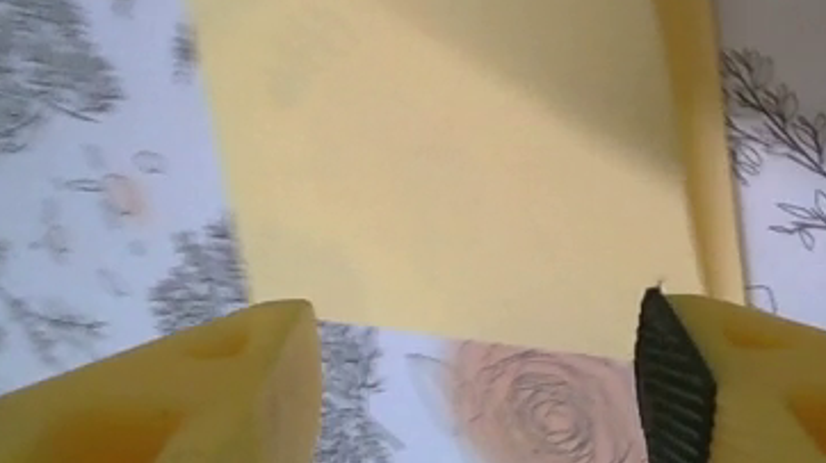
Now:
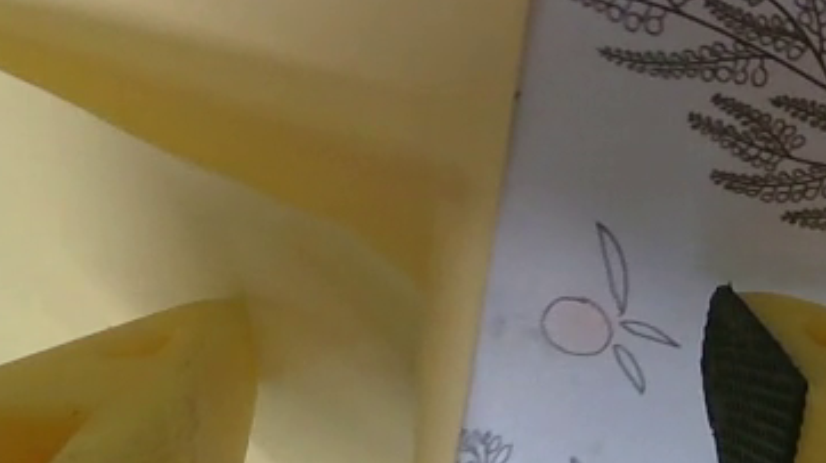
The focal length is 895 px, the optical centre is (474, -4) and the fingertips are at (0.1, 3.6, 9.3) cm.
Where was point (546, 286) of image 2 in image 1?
out of view
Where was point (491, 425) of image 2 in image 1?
[746, 41]
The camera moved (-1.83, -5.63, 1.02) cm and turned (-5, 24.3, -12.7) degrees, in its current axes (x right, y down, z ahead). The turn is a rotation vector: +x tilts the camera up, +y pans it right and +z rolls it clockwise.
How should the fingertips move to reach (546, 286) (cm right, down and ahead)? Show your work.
Match in image 1: out of view, so can't triangulate
Depth by eye ≈ 10.6 cm
Right of the camera = (x - centre x) × depth / focal length = (546 - 474) × 10.6 / 895 = 0.9 cm
Down from the camera = (y - centre y) × depth / focal length = (286 - (-4)) × 10.6 / 895 = 3.4 cm
From the fingertips = (right, down, depth) - fingertips = (0.9, 3.4, 10.6) - (0.1, 3.6, 9.3) = (0.8, -0.2, 1.3) cm
Would the fingertips close on that exact spot? maybe
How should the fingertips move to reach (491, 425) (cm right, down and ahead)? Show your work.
Match in image 1: (746, 41)
Lens distortion: small
Without the rotation = (746, 41) rotated by (5, -24.3, 12.7) degrees = (353, -23)
Disparity in y = -23 - 425 = -448 px
Pixels from centre = -23 - (-4) = -19 px
Depth = (focal length × move down - pixels from centre × move ahead) / disparity = (895 × (-5.63) - (-19) × 1.02) / (-448) = (-5038.85 - (-19.38)) / (-448) = -5019.47 / (-448) = 11.2 cm
Right of the camera = (x - centre x) × depth / focal length = (491 - 474) × 11.2 / 895 = 0.2 cm
Down from the camera = (y - centre y) × depth / focal length = (425 - (-4)) × 11.2 / 895 = 5.4 cm
From the fingertips = (right, down, depth) - fingertips = (0.2, 5.4, 11.2) - (0.1, 3.6, 9.3) = (0.1, 1.8, 1.9) cm
Would the fingertips close on that exact spot? no
